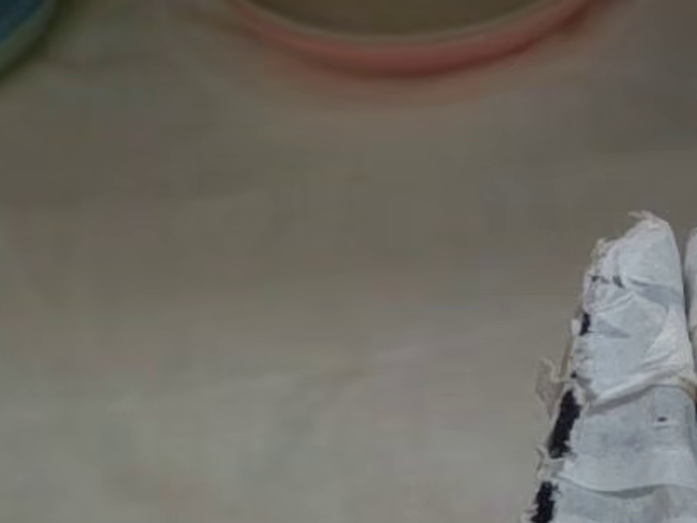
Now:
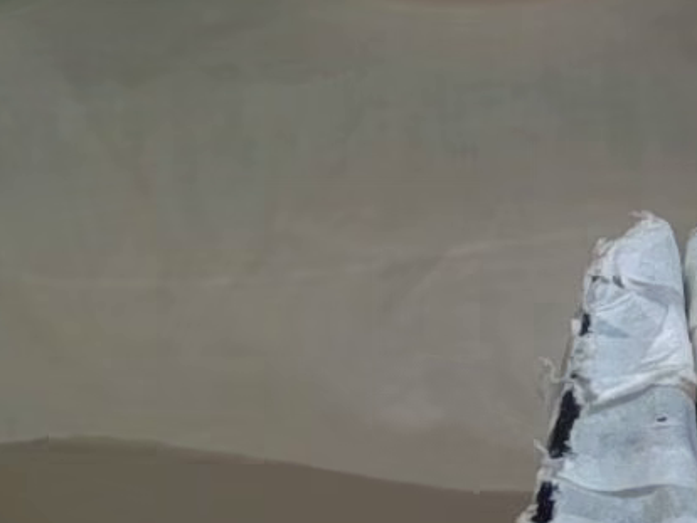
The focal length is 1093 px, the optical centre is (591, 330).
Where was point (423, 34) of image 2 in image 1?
[347, 142]
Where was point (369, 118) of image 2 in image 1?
[298, 227]
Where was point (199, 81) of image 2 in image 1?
[128, 200]
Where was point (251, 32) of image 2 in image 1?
[177, 149]
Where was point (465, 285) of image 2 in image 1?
[403, 384]
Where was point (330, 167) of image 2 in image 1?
[263, 277]
